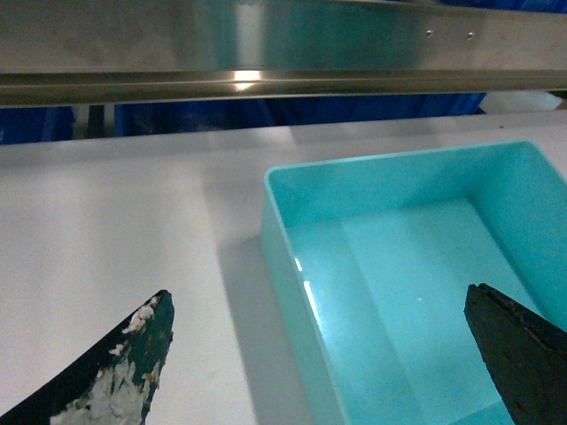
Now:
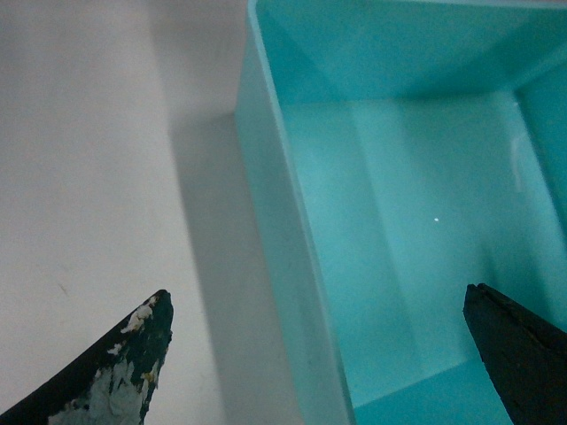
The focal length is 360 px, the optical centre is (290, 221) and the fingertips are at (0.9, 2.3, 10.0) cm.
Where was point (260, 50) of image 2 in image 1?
[272, 200]
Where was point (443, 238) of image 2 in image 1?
[428, 314]
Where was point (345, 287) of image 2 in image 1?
[352, 357]
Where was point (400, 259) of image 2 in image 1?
[394, 333]
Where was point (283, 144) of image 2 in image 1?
[290, 252]
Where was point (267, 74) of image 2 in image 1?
[277, 212]
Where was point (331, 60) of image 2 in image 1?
[322, 198]
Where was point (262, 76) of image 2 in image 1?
[274, 214]
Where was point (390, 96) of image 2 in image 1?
[370, 211]
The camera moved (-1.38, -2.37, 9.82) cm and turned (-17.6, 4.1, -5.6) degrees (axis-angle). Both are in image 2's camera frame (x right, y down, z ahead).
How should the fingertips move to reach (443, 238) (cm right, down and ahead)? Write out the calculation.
In image 1: (428, 314)
Lens distortion: small
Without the rotation = (428, 314) rotated by (17.6, -4.1, 5.6) degrees = (391, 212)
Parallax in x = 391 - 443 = -52 px
Pixels from centre = 391 - 290 = 101 px
Depth = (focal length × move right - pixels from centre × move ahead) / parallax = (360 × (-1.38) - 101 × 9.82) / (-52) = (-496.8 - 991.82) / (-52) = -1488.62 / (-52) = 28.6 cm
Right of the camera = (x - centre x) × depth / focal length = (443 - 290) × 28.6 / 360 = 12.2 cm
Down from the camera = (y - centre y) × depth / focal length = (238 - 221) × 28.6 / 360 = 1.4 cm
From the fingertips = (right, down, depth) - fingertips = (12.2, 1.4, 28.6) - (0.9, 2.3, 10.0) = (11.3, -0.9, 18.6) cm
Between the fingers? no
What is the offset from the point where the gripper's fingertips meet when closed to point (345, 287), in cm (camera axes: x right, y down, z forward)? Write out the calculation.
In image 1: (352, 357)
Lens distortion: small
Without the rotation = (352, 357) rotated by (17.6, -4.1, 5.6) degrees = (315, 244)
Parallax in y = 244 - 287 = -43 px
Pixels from centre = 244 - 221 = 23 px
Depth = (focal length × move down - pixels from centre × move ahead) / parallax = (360 × (-2.37) - 23 × 9.82) / (-43) = (-853.2 - 225.86) / (-43) = -1079.06 / (-43) = 25.1 cm
Right of the camera = (x - centre x) × depth / focal length = (345 - 290) × 25.1 / 360 = 3.8 cm
Down from the camera = (y - centre y) × depth / focal length = (287 - 221) × 25.1 / 360 = 4.6 cm
From the fingertips = (right, down, depth) - fingertips = (3.8, 4.6, 25.1) - (0.9, 2.3, 10.0) = (2.9, 2.3, 15.1) cm
Between the fingers? no
